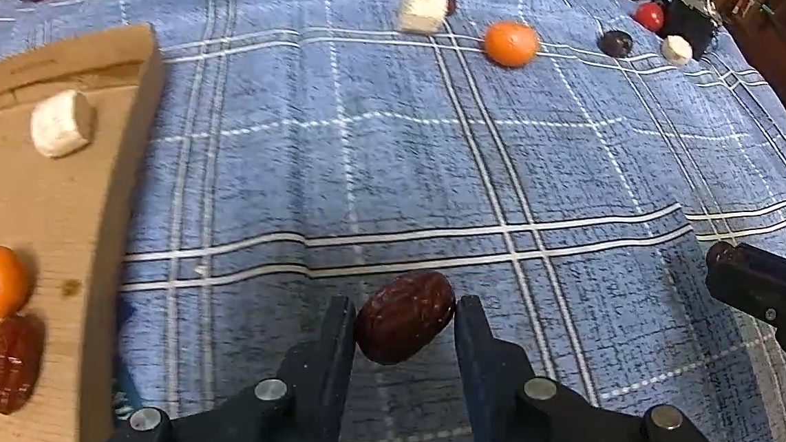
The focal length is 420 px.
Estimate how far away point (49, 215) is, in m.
0.159
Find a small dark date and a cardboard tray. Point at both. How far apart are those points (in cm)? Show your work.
Small dark date: at (409, 310), depth ≈ 10.9 cm
Cardboard tray: at (61, 213), depth ≈ 16.1 cm
Difference across the image ≈ 17.5 cm
Depth difference = 16.1 - 10.9 = 5.2 cm
Distance = sqrt(difference across the image^2 + depth difference^2) = sqrt(17.5^2 + 5.2^2) = 18.3 cm
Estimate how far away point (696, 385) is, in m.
0.155
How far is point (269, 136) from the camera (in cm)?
20.8
